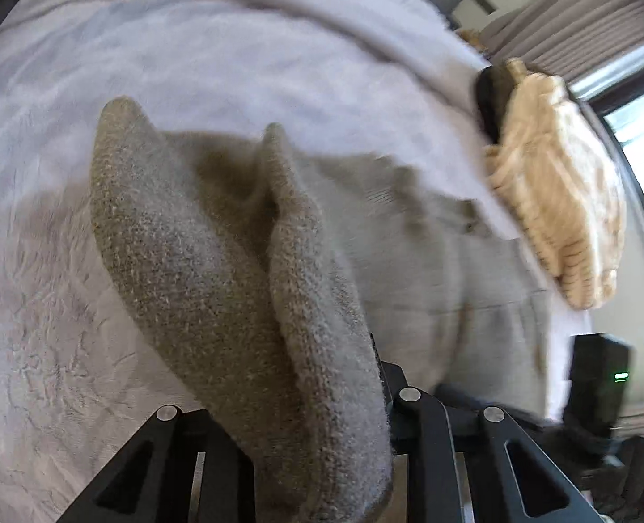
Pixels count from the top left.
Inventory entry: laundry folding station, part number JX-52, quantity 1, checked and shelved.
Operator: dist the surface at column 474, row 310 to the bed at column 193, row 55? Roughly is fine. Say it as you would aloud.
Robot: thirty-four centimetres
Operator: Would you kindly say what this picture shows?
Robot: It shows a black gripper grasping a grey-brown knitted garment above a pale, wrinkled cover, with more fabric items heaped behind it.
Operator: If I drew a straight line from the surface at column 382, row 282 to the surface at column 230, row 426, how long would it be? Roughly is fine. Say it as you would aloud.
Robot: fourteen centimetres
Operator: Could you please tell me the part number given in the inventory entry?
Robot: The part number is JX-52.
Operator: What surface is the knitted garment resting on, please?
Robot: It is resting on what looks like a bed with a pale, wrinkled cover.
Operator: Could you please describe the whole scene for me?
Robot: A black gripper is holding up part of a grey-brown knitted garment, with the rest of it lying on a pale, wrinkled cover. A cream striped fabric item and something dark sit in a heap further back. A black device with a small green light is visible at the lower right.
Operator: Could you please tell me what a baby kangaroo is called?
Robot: A baby kangaroo is called a joey.
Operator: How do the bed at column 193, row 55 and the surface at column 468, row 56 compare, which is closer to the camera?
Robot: the bed at column 193, row 55
